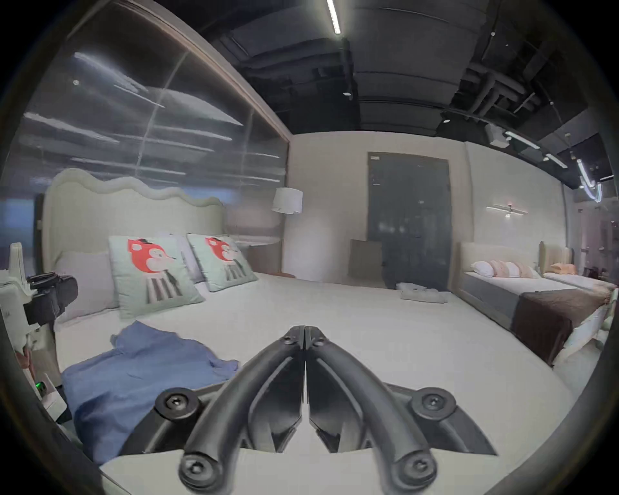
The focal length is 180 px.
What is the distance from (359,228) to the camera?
9.112ft

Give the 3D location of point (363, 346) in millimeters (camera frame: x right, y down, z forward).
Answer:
(171, 310, 514)

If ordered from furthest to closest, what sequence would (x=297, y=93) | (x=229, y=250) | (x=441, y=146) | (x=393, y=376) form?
(x=297, y=93) > (x=441, y=146) > (x=229, y=250) > (x=393, y=376)

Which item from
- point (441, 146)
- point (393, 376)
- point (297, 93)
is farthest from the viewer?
point (297, 93)

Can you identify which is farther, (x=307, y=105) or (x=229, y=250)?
(x=307, y=105)

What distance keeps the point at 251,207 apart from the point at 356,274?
1.491 meters

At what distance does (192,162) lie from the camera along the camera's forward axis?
4.044 feet

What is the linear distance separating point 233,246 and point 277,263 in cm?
170.4

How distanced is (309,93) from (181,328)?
160.99 inches

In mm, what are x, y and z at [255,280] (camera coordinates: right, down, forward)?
(-385, 229, 1251)

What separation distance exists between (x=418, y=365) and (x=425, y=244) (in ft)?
8.679

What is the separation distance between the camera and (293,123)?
301.9 centimetres

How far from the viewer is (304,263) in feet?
9.831

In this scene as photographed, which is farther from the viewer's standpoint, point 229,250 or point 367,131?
point 367,131

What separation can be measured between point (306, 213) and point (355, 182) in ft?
3.122

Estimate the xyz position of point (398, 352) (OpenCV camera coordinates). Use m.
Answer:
(0.273, 0.319, 0.463)

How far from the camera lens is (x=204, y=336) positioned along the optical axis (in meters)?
0.487

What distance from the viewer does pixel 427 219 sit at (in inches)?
97.91

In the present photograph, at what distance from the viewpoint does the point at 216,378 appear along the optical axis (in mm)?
318

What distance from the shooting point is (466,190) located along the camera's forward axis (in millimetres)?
2237

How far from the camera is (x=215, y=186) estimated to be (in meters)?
1.550

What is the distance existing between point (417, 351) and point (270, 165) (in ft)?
9.165
